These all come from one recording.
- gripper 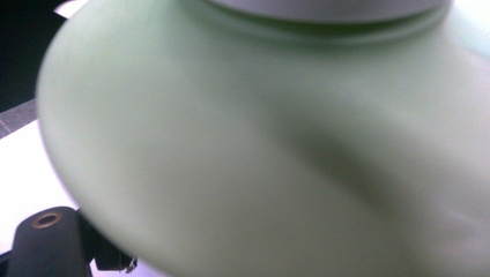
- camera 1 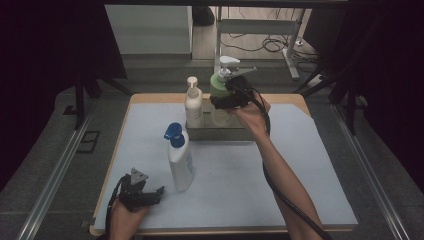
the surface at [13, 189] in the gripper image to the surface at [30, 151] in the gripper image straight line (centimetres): 6
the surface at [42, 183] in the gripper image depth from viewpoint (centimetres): 32
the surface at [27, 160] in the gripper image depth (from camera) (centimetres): 34
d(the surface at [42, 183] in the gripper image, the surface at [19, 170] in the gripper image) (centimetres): 4
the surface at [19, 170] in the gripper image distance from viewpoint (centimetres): 33
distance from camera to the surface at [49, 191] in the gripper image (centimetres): 31
